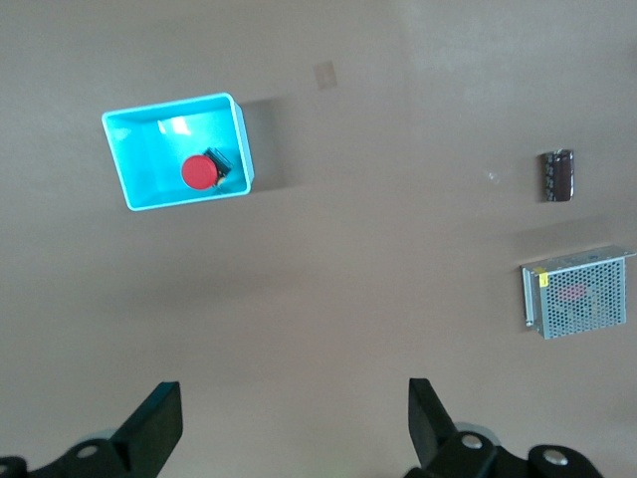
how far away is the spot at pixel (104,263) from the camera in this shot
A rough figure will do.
0.53 metres

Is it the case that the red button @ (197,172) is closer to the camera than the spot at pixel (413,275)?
yes

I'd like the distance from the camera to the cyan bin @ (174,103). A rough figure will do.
0.41 metres

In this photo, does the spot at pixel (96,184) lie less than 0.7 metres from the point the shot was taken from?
yes

